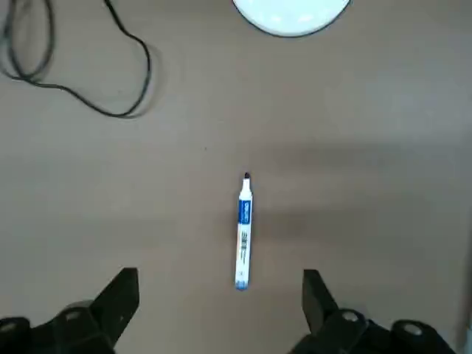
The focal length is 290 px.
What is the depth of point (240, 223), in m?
0.325
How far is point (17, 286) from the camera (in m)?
0.349
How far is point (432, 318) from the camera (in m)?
0.346
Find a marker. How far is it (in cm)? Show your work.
Location: (243, 250)
Edges: (241, 290), (247, 173)
Size in the image = sqrt((247 - 241)^2 + (290 - 173)^2) = 117 px
True size ≈ 13.5 cm
Depth = focal length * true size / size in the image = 290 * 13.5 / 117 = 33.5 cm
